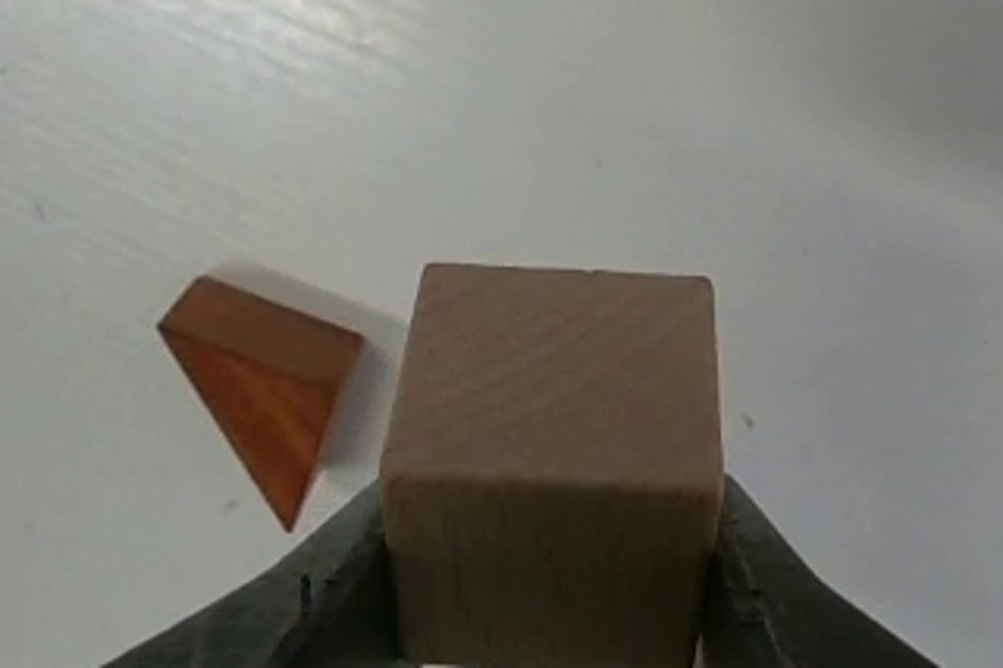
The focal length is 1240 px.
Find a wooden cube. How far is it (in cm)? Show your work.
Location: (553, 459)
Endpoints: (383, 461), (721, 478)
Size in pixels = √((721 − 383)² + (478 − 461)²) = 338 px
Physical size ≈ 3.1 cm
Depth = focal length × physical size / size in pixels = 1240 × 3.1 / 338 = 11.4 cm
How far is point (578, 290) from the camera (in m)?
0.126
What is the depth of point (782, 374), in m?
0.298
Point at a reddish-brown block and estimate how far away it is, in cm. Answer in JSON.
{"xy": [267, 365], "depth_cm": 27.2}
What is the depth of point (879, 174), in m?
0.274
